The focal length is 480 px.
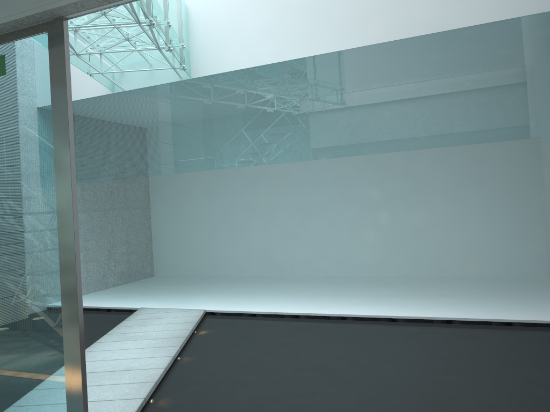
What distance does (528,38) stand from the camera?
4147 mm

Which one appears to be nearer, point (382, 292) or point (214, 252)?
point (382, 292)

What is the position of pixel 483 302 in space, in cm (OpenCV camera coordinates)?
(214, 116, 490)

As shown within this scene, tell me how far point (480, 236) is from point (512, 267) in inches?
21.8

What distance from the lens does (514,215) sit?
624cm

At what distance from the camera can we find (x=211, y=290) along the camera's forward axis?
663cm

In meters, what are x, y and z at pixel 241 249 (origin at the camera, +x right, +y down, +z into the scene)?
(-0.54, 0.98, 7.78)

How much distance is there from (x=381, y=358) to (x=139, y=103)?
4.01 metres

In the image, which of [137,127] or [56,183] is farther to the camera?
[137,127]

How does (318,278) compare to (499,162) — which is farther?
(318,278)

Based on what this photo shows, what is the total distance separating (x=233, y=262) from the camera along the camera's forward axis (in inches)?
309

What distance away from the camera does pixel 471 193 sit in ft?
21.1

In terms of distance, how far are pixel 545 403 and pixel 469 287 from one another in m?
3.16

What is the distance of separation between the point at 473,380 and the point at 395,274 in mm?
3808

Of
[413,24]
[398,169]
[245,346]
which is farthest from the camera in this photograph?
[398,169]

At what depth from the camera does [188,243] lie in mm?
8168

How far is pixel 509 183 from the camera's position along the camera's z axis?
6259 millimetres

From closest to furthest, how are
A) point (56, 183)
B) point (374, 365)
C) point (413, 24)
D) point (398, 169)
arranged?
point (56, 183)
point (374, 365)
point (413, 24)
point (398, 169)

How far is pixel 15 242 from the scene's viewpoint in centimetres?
224

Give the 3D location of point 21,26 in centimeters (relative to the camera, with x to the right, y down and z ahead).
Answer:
(-117, -75, 220)

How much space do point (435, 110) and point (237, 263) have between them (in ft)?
14.5

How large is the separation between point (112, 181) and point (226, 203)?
187cm

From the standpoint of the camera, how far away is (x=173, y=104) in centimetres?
557
